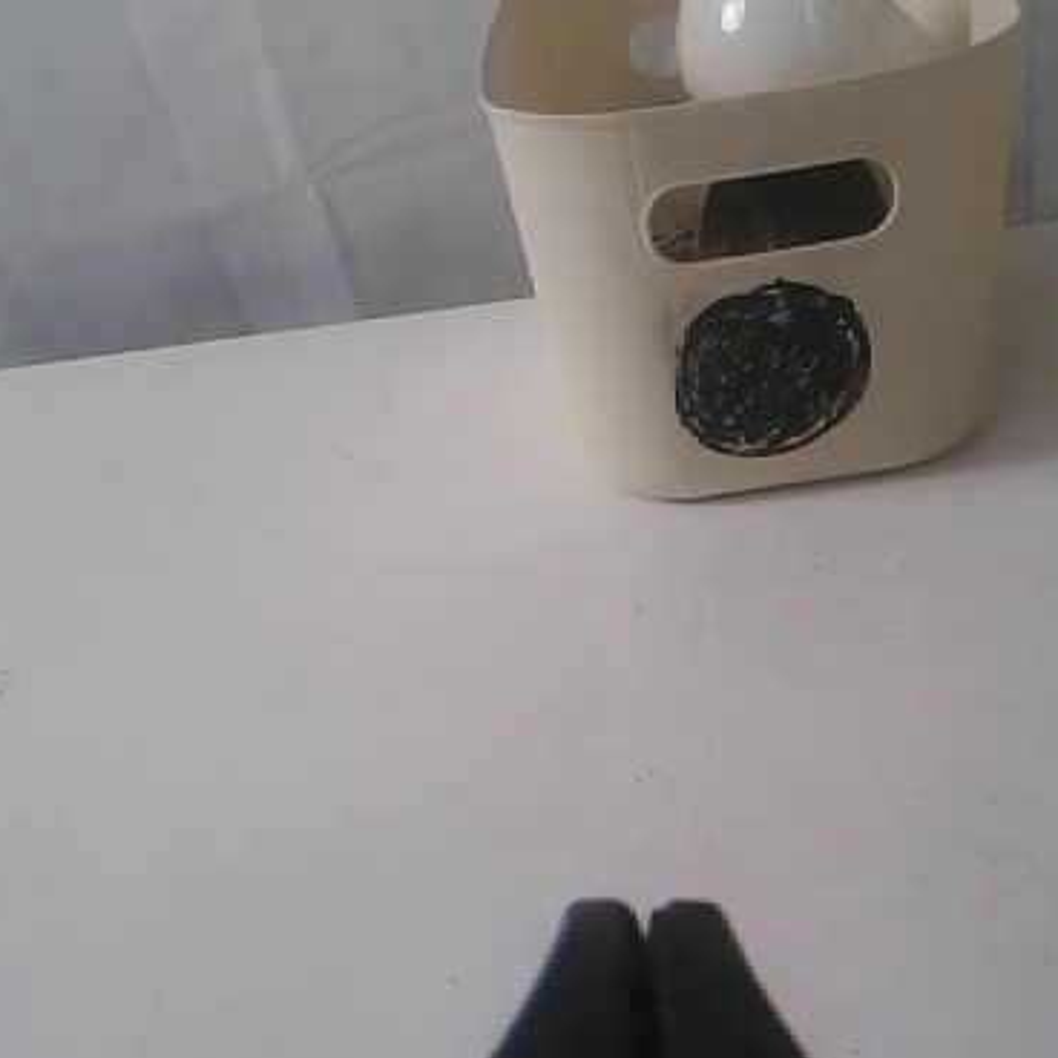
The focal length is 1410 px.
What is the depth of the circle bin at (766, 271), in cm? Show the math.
Actual span ≈ 15.8 cm
Edges: (527, 248), (1001, 248)
Apparent span = 1001 - 527 = 474 px
Distance = focal length * actual span / apparent span = 1410 * 15.8 / 474 = 47.0 cm
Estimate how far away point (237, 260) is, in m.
0.77
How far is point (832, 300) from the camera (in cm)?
45.9
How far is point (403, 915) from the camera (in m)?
0.36
